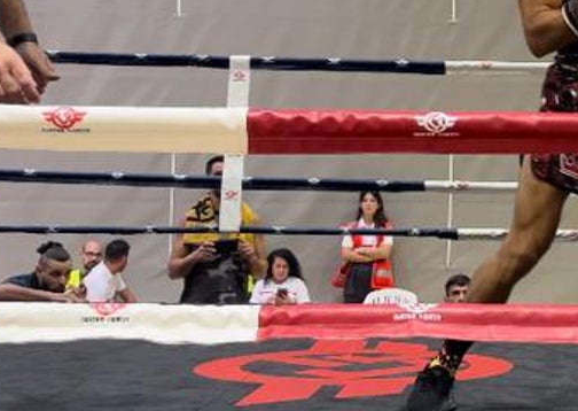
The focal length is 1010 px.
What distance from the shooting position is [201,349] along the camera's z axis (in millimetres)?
2823

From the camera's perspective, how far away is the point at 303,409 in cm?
199

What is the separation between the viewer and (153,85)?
5.36m

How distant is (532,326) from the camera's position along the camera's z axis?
48.7 inches

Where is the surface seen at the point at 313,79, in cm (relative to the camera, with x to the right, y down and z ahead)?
(13, -66, 528)

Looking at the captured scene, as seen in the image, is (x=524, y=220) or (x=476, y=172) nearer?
(x=524, y=220)

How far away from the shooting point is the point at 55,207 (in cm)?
545

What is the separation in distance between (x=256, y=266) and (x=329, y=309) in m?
3.25

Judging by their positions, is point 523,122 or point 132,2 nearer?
point 523,122

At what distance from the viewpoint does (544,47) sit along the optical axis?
1.94 m

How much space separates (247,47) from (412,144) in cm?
418

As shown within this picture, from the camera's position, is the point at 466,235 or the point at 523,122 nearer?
the point at 523,122

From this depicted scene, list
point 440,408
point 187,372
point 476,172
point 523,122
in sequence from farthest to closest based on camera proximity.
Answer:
point 476,172, point 187,372, point 440,408, point 523,122

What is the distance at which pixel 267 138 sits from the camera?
1246mm

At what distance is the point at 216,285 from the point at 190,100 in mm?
1344

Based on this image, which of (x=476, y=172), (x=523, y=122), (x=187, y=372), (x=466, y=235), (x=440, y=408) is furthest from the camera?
(x=476, y=172)

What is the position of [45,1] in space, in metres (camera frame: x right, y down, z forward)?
(-1.28, -1.08, 5.40)

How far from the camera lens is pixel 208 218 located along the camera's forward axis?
15.5ft

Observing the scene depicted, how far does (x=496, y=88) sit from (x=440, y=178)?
56cm

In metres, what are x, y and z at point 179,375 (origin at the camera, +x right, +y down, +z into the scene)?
(-0.25, 0.39, 2.39)

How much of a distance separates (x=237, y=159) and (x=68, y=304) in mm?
2134

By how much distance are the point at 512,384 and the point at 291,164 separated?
117 inches

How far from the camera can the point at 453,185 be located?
11.3ft
